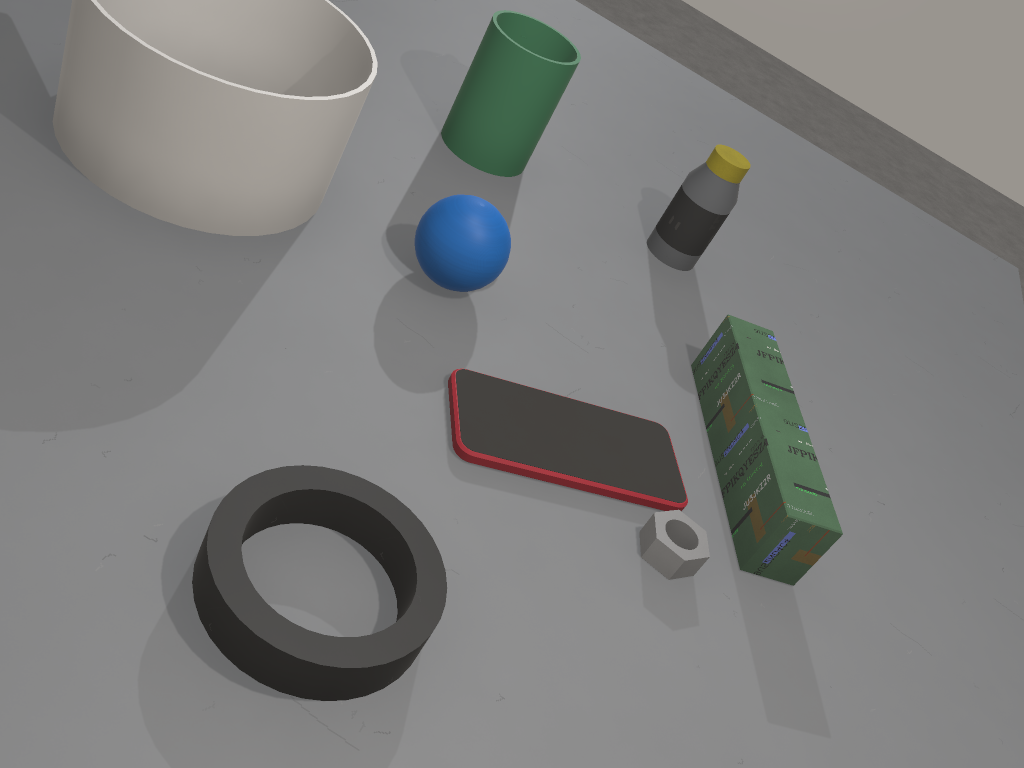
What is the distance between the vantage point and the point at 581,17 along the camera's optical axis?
1168 mm

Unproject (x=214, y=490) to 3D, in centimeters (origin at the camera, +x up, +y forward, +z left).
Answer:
(-4.8, 47.9, 13.3)

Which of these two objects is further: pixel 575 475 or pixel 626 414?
pixel 626 414

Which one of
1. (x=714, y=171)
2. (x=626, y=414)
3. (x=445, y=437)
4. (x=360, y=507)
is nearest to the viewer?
(x=360, y=507)

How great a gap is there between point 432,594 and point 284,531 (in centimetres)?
7.5

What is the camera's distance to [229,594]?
0.41 metres

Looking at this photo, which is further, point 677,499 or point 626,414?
point 626,414

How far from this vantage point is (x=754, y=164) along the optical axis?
1.07 meters

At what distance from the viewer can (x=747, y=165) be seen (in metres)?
0.79

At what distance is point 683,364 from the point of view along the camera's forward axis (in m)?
0.73

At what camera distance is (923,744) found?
55.8cm

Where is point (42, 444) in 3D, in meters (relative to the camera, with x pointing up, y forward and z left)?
(-0.026, 0.457, 0.200)

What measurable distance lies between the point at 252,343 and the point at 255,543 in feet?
0.43

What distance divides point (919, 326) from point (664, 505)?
462mm

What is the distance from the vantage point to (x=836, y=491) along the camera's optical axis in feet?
2.29

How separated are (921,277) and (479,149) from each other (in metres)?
0.49

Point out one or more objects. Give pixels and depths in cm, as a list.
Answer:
- bottle (698, 209): 79.7 cm
- phone (563, 441): 59.9 cm

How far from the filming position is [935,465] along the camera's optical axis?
780 mm
